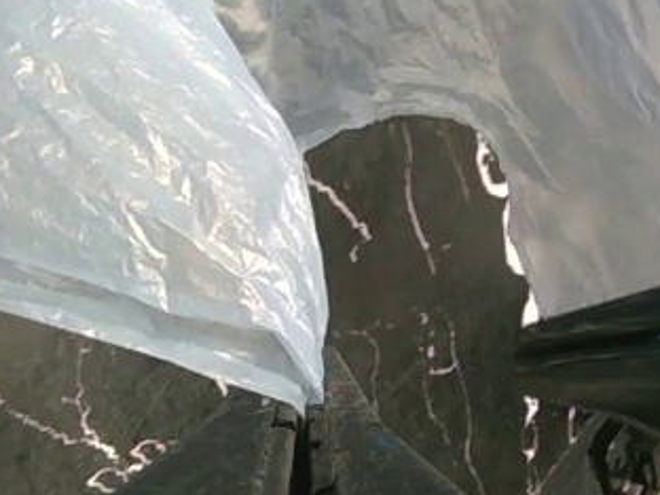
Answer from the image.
Q1. Which is the more distant of pixel (610, 402) and pixel (379, 233)?
A1. pixel (379, 233)

Q2. Which is the more distant of pixel (159, 163) and pixel (106, 415)?
A2. pixel (106, 415)

Q3. Which is the more distant of pixel (331, 347) and pixel (443, 409)?
A3. pixel (443, 409)

